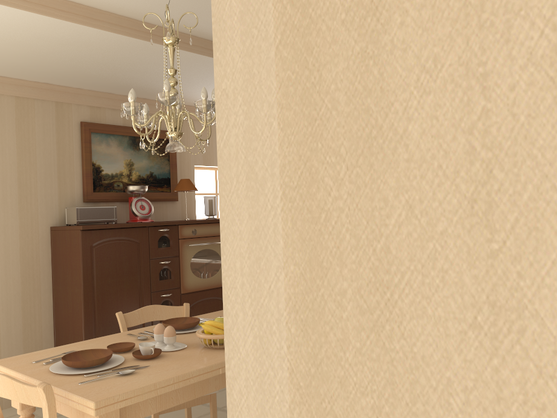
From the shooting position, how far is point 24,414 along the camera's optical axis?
2363mm

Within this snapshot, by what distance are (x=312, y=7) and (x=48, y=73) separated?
4214 mm

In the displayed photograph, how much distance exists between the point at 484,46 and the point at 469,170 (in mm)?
52

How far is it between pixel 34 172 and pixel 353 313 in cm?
446

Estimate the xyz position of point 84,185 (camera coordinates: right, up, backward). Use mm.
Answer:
(-1635, 197, -4530)

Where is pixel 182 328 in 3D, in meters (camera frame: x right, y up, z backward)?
(-0.51, -0.64, -2.85)

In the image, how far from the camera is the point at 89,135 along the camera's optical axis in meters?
4.56

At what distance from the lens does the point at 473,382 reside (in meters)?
0.23

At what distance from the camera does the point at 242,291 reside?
321 millimetres

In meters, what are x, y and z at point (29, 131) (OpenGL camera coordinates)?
(-1.97, 0.61, -4.23)

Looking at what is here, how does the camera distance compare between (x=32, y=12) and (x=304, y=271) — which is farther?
(x=32, y=12)

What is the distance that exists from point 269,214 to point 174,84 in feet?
8.08

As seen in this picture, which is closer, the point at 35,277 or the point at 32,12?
the point at 32,12

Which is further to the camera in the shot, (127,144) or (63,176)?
(127,144)

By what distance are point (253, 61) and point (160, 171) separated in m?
4.95

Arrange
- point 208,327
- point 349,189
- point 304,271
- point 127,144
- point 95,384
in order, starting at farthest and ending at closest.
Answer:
point 127,144
point 208,327
point 95,384
point 304,271
point 349,189

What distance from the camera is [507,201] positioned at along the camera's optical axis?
0.71 ft

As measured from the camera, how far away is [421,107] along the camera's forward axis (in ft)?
0.79

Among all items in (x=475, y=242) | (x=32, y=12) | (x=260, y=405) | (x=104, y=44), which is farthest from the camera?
(x=104, y=44)

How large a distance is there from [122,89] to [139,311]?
218 cm

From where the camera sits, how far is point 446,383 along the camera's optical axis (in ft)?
0.77

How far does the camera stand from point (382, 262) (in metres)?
0.26

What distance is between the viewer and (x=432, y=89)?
0.24m
